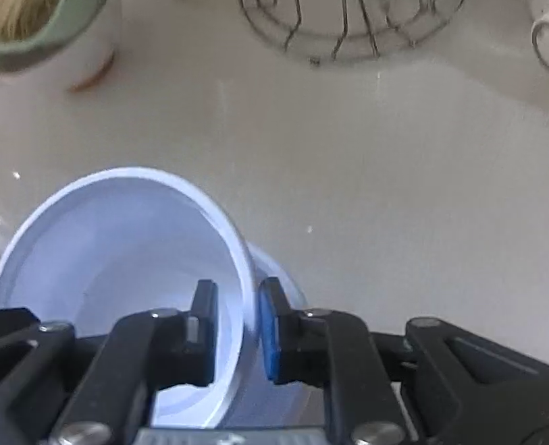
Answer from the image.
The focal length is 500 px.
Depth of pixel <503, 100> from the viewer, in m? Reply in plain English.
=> The range from the camera to pixel <503, 100> is 0.275 meters.
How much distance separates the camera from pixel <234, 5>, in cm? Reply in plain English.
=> The distance between the lens and pixel <234, 5> is 35.8 centimeters.
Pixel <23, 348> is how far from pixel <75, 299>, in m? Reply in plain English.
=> The segment joining pixel <75, 299> and pixel <23, 348> has a length of 0.112 meters.
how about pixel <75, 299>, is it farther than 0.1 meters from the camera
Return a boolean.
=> true
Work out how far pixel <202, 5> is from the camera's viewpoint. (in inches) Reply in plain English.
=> In camera coordinates, pixel <202, 5> has a depth of 14.5 inches.
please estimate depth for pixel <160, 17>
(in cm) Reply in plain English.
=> From the viewpoint of this photo, pixel <160, 17> is 37.4 centimeters away.
